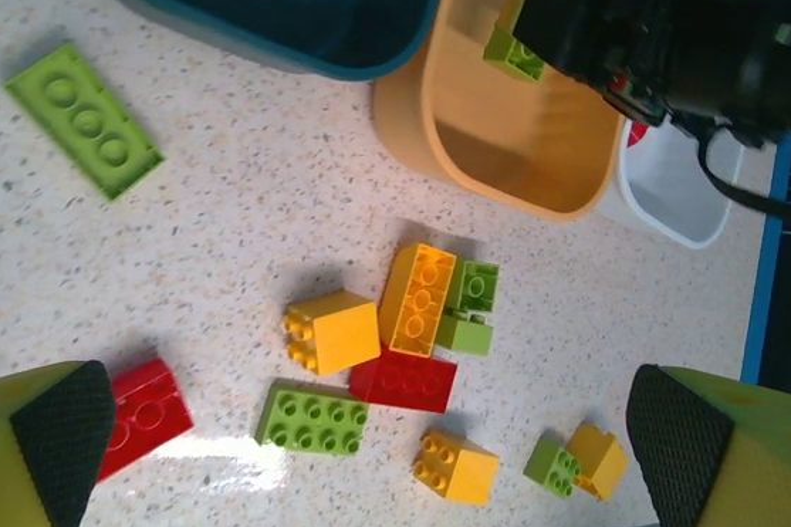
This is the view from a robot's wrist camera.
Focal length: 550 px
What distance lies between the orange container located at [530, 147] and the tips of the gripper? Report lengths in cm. 33.4 centimeters.
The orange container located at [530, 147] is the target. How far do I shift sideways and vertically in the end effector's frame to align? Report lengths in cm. 11.4 centimeters to the right, 8.1 centimeters down.
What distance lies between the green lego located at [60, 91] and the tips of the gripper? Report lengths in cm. 20.5 centimeters.
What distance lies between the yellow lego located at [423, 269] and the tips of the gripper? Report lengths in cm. 24.0 centimeters.
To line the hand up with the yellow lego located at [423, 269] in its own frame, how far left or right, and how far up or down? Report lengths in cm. 3.2 centimeters to the right, 11.9 centimeters down.
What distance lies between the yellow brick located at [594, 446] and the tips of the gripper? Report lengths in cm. 42.3 centimeters.
